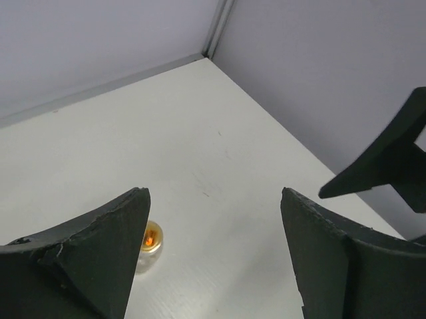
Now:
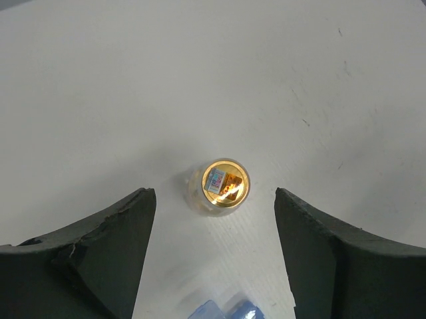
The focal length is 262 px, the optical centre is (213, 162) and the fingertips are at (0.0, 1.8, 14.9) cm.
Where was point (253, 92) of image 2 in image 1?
[165, 177]
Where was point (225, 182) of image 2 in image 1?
[146, 235]
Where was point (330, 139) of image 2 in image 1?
[224, 204]
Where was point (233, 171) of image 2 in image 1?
[150, 228]
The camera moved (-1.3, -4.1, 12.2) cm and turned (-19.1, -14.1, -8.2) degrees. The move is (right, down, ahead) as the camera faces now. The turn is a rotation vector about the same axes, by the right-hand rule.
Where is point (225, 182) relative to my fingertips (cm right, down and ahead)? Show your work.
Same point in image 1: (146, 235)
Lens distortion: small
Without the rotation = (146, 235) rotated by (19.1, 14.1, 8.2) degrees = (210, 140)
Shift in y = 140 − 182 = -42 px
Pixels from centre = 140 − 162 = -22 px
Depth = (focal length × move down − pixels from centre × move ahead) ÷ shift = (262 × (-4.1) − (-22) × 12.2) ÷ (-42) = (-1074.2 − (-268.4)) ÷ (-42) = -805.8 ÷ (-42) = 19.2 cm
Right of the camera = (x − centre x) × depth ÷ focal length = (225 − 213) × 19.2 ÷ 262 = 0.9 cm
Down from the camera = (y − centre y) × depth ÷ focal length = (182 − 162) × 19.2 ÷ 262 = 1.5 cm
From the fingertips = (right, down, depth) − fingertips = (0.9, 1.5, 19.2) − (0.0, 1.8, 14.9) = (0.9, -0.3, 4.3) cm
Between the fingers? no
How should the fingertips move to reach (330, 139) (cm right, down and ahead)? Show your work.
Same point in image 1: (224, 204)
Lens distortion: small
Without the rotation = (224, 204) rotated by (19.1, 14.1, 8.2) degrees = (291, 122)
Shift in x = 291 − 330 = -39 px
Pixels from centre = 291 − 213 = 78 px
Depth = (focal length × move right − pixels from centre × move ahead) ÷ shift = (262 × (-1.3) − 78 × 12.2) ÷ (-39) = (-340.6 − 951.6) ÷ (-39) = -1292.2 ÷ (-39) = 33.1 cm
Right of the camera ≈ 14.9 cm
Down from the camera ≈ -2.8 cm
From the fingertips = (right, down, depth) − fingertips = (14.9, -2.8, 33.1) − (0.0, 1.8, 14.9) = (14.9, -4.6, 18.2) cm
Between the fingers? no
